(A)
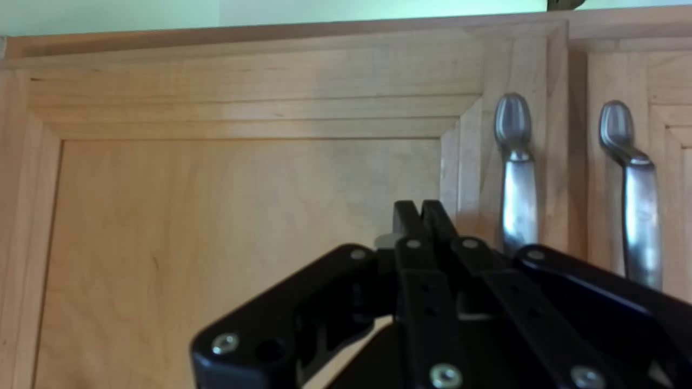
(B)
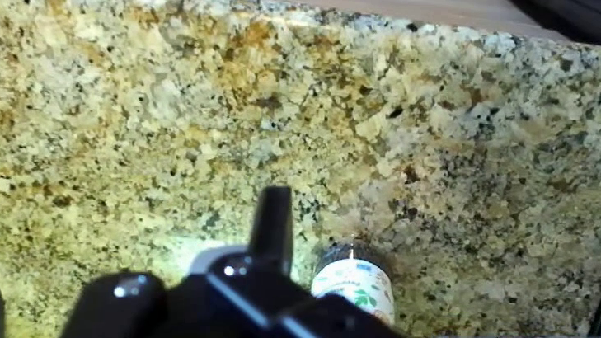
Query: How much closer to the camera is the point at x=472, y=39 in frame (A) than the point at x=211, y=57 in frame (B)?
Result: 9.8 in
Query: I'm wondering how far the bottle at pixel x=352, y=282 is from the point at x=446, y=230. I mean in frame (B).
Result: 3.9 in
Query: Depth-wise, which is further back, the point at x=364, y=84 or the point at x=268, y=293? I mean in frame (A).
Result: the point at x=364, y=84
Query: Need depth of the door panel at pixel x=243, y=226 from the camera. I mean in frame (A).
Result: 9.0 in
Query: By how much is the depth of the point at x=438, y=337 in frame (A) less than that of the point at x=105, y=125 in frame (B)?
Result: 16.3 in
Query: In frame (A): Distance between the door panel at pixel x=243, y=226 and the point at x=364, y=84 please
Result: 4.2 in
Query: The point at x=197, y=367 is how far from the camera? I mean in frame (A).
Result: 3.1 in
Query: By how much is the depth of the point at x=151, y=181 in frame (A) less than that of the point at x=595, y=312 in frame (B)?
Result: 10.4 in
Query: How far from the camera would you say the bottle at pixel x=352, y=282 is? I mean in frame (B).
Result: 17.8 in
